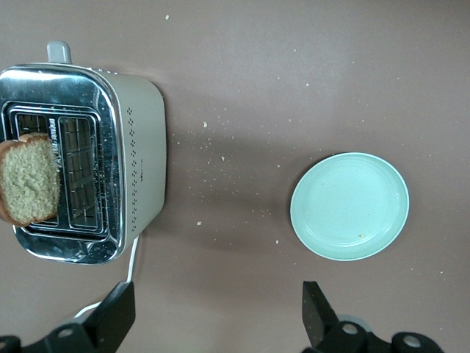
**Question:** where is the bread slice relative to the camera? answer as x, y, z in centimetres, using x right, y down, z forward.
**Answer:** -24.4, 0.5, 33.3

**Question:** position of the toaster wrt camera, x right, y down, z forward, units centimetres?
**Answer:** -15.1, -6.9, 31.6

